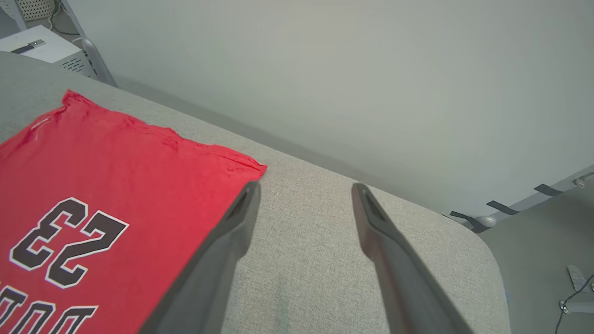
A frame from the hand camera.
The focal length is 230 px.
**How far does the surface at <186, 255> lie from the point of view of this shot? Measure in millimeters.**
roughly 260 millimeters

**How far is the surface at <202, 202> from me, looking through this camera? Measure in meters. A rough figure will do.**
roughly 0.30 meters

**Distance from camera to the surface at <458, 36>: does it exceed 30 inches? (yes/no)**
no

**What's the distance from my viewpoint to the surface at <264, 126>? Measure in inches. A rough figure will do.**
roughly 24 inches

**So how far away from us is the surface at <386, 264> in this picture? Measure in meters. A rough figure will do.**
roughly 0.07 meters

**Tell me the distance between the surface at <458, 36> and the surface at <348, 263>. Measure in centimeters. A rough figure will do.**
roughly 34 centimeters

